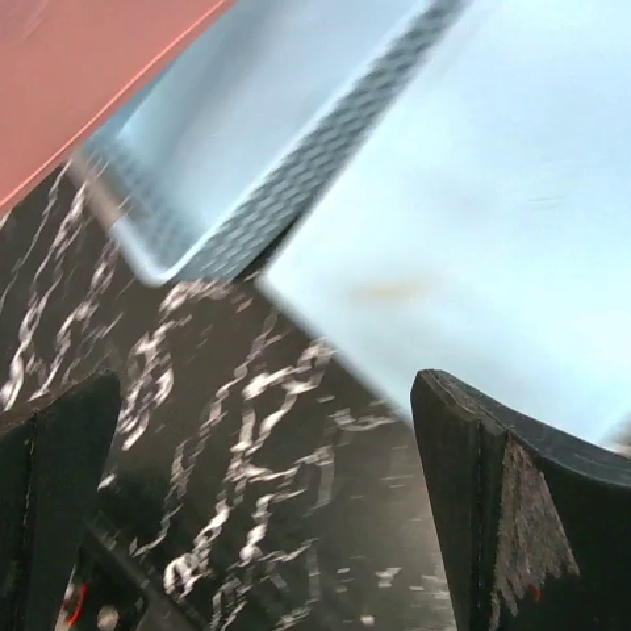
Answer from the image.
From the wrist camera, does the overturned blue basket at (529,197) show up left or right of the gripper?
Easy: right.
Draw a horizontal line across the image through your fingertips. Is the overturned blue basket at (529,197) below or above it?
The overturned blue basket at (529,197) appears above the fingertips in the image.
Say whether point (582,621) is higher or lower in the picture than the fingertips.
Point (582,621) is lower in the picture.
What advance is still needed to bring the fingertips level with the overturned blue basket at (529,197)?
About 0.117 m along the axis.
